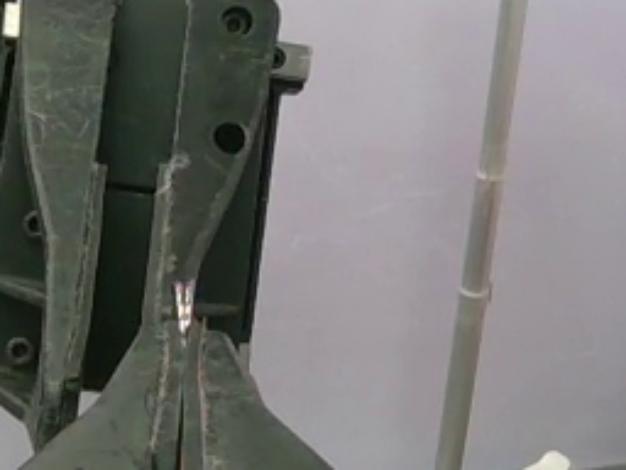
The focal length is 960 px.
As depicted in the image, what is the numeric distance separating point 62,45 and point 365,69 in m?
0.702

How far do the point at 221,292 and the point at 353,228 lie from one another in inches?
28.47

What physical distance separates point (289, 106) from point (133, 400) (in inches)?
31.22

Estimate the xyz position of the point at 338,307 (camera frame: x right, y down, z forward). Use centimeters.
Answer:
(2.3, 7.2, 97.1)

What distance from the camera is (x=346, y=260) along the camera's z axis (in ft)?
3.142

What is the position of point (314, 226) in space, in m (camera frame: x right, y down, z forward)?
(-0.001, -0.008, 0.936)

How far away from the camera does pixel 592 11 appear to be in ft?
3.102

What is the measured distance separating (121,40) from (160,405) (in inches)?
5.78

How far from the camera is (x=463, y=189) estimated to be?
0.970 m

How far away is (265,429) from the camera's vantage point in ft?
0.326

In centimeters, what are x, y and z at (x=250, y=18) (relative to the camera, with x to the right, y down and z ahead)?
(-1.6, -5.3, 23.3)

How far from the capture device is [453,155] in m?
0.955

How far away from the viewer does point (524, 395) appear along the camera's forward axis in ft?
3.505

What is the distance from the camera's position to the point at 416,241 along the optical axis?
0.974 metres

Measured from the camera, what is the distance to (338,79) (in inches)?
35.26

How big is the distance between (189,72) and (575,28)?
31.13 inches

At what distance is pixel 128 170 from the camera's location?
226 millimetres

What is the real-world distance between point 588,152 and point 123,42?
828 mm
